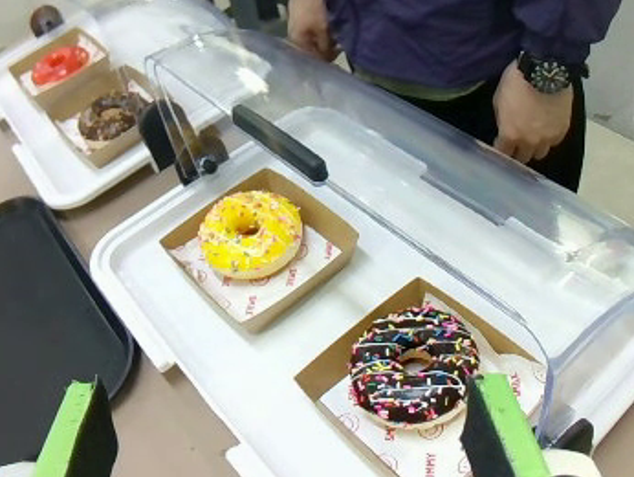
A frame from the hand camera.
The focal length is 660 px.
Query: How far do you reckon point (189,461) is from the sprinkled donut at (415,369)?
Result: Approx. 18.7 cm
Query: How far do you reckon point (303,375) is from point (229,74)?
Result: Approx. 27.0 cm
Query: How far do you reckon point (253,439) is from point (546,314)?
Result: Approx. 24.8 cm
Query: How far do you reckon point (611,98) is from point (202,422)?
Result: Approx. 183.6 cm
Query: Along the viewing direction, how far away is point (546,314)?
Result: Approx. 33.5 cm
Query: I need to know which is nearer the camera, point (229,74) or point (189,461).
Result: Point (189,461)
